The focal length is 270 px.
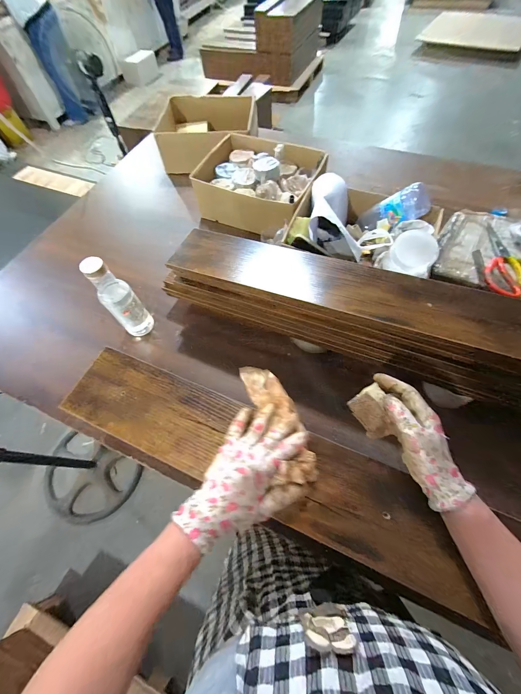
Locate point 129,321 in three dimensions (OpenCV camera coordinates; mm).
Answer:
(-286, -57, 589)

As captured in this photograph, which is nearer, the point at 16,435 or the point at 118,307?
the point at 118,307

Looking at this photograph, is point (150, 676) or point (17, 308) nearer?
point (17, 308)

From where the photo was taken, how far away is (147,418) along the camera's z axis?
0.410m

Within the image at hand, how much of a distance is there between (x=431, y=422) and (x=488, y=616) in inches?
7.94

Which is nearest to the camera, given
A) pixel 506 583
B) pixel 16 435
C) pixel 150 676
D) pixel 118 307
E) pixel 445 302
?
pixel 506 583

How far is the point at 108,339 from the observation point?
0.650 metres

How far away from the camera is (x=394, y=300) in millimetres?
471

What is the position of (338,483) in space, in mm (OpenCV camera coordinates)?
(102, 180, 355)

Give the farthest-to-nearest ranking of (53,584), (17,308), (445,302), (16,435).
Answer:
(16,435) → (53,584) → (17,308) → (445,302)

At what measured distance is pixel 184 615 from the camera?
3.056 ft

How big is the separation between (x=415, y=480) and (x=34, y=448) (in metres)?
1.709

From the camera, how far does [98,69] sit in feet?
4.916

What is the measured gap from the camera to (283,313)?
0.529m

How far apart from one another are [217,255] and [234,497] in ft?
1.427

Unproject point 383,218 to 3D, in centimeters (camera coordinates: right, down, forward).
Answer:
(28.4, -29.8, 62.5)

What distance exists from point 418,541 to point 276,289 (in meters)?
0.423

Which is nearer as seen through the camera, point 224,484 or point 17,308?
point 224,484

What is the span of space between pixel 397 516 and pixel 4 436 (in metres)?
1.703

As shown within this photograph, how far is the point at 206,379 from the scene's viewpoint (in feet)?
1.954

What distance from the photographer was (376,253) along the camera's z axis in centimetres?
64.7

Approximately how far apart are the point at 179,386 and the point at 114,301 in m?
0.239

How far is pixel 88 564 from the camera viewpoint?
3.553 ft
